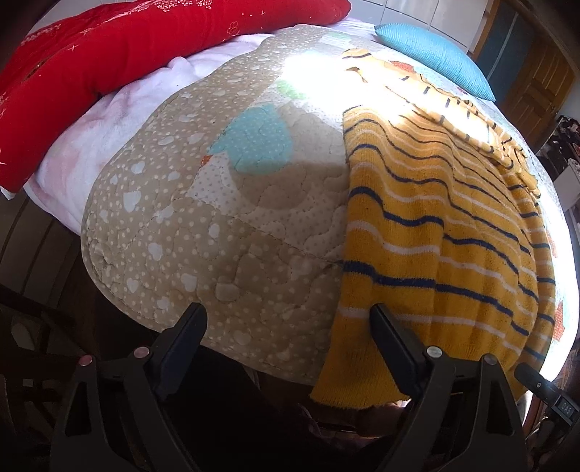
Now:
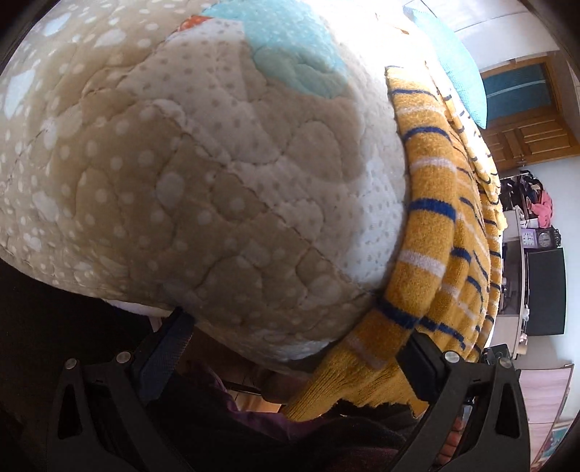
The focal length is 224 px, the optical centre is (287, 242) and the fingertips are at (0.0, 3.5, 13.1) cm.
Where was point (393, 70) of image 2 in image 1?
[347, 114]
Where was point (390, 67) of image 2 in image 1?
[345, 113]
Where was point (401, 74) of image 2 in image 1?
[351, 115]
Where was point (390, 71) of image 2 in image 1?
[345, 116]
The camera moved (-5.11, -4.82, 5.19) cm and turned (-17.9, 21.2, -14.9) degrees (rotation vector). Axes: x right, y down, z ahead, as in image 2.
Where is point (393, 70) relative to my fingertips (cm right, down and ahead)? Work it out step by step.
In image 1: (347, 114)
Lens distortion: too large to triangulate
Estimated depth ≈ 11.6 cm
Right of the camera ≈ 8.0 cm
Down from the camera ≈ -13.0 cm
Offset = (right, down, depth) − fingertips = (8.0, -13.0, 11.6) − (0.0, 3.5, 13.1) = (8.0, -16.5, -1.5) cm
Would closing now pinch that exact spot? no
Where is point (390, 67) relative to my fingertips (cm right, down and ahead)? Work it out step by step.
In image 1: (345, 113)
Lens distortion: too large to triangulate
Estimated depth ≈ 11.9 cm
Right of the camera ≈ 7.9 cm
Down from the camera ≈ -13.5 cm
Offset = (right, down, depth) − fingertips = (7.9, -13.5, 11.9) − (0.0, 3.5, 13.1) = (7.9, -17.0, -1.2) cm
Would closing now pinch that exact spot? no
